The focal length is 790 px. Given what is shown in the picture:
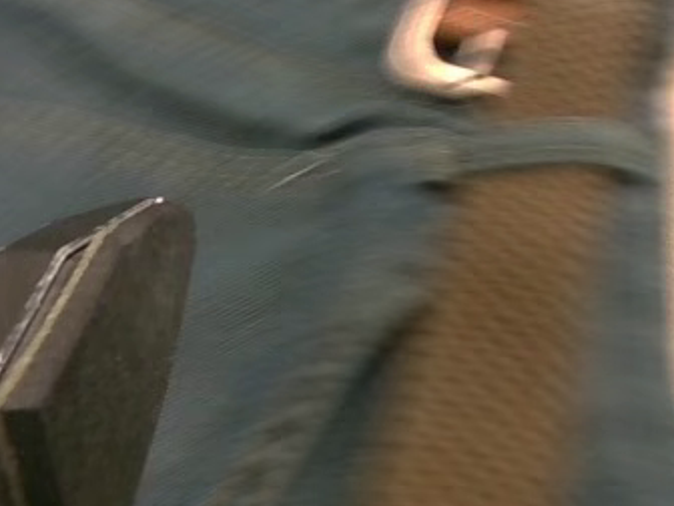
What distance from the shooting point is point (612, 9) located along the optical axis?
197mm

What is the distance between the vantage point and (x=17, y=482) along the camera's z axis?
0.210 feet

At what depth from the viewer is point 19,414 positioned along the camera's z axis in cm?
6.1

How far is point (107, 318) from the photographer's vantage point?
7.3cm

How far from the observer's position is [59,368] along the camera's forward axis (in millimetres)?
64

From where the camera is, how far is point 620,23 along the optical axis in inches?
7.62

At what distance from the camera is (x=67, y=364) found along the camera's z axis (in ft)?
0.214

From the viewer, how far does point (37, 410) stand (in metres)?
0.061
